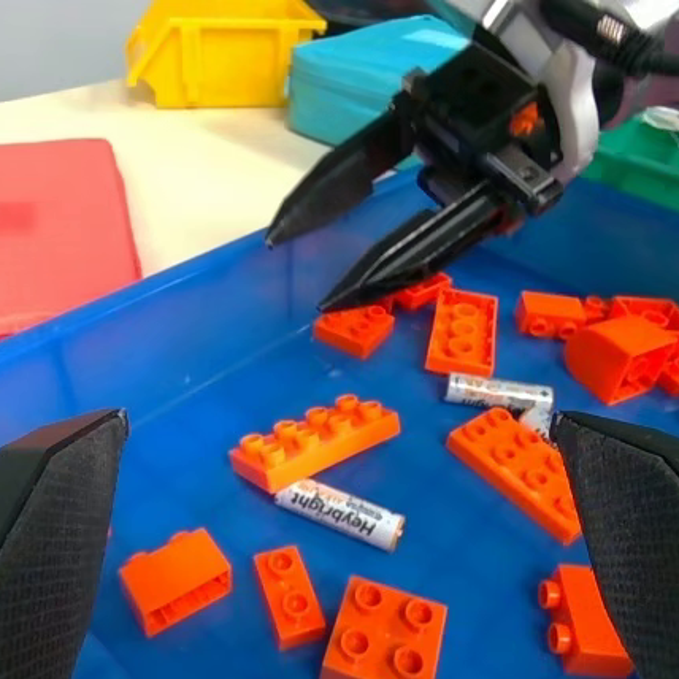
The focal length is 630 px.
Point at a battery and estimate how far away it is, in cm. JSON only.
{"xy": [335, 508], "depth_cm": 22.2}
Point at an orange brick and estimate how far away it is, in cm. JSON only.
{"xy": [381, 662], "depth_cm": 17.5}
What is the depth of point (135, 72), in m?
0.554
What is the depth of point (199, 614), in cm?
20.0
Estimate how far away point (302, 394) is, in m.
0.281
